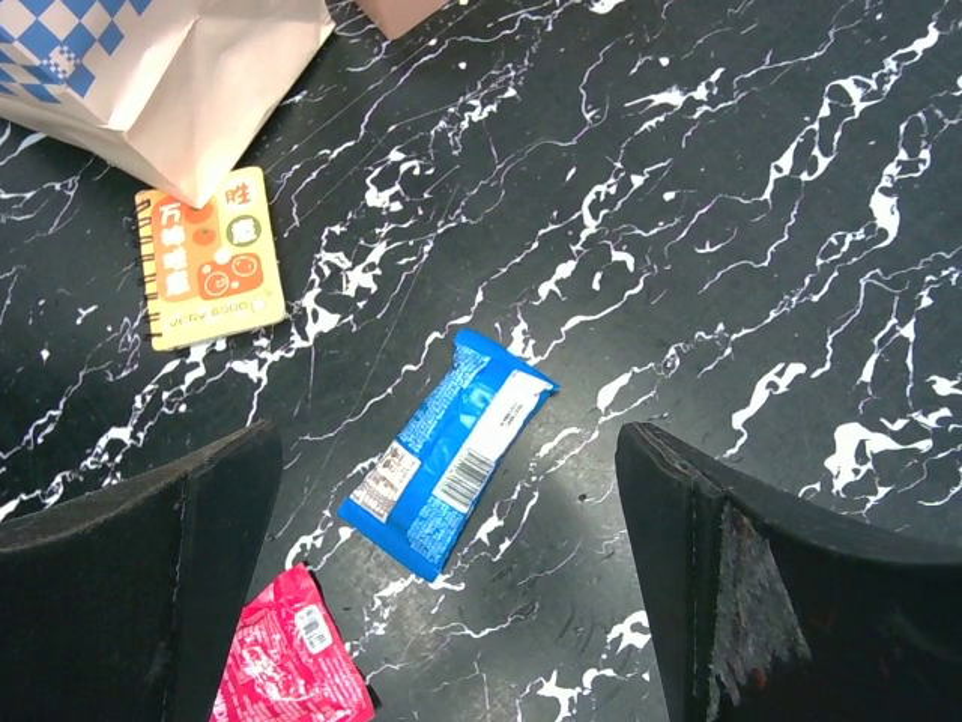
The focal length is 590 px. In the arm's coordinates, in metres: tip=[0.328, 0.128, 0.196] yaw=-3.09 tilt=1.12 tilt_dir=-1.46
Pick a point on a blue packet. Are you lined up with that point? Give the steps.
Blue packet: at (457, 436)
Spot straight below the gripper: (490, 472)
Error right in the image ≈ -0.017 m
Error up in the image ≈ 0.018 m
Image right, in the arm's axes = (cos(yaw), sin(yaw)) = (cos(-3.09), sin(-3.09)) = (-0.999, -0.052)
Image up, in the arm's axes = (-sin(yaw), cos(yaw)) = (0.052, -0.999)
Move = error right * image right + error up * image up = -0.017 * (-0.999, -0.052) + 0.018 * (0.052, -0.999) = (0.018, -0.017) m
New position = tip + move = (0.328, 0.128) + (0.018, -0.017) = (0.346, 0.111) m
Distance to move = sqrt(0.018^2 + (-0.017)^2) = 0.025 m
Lined up (within 0.02 m)? 0.025 >= 0.02, so no
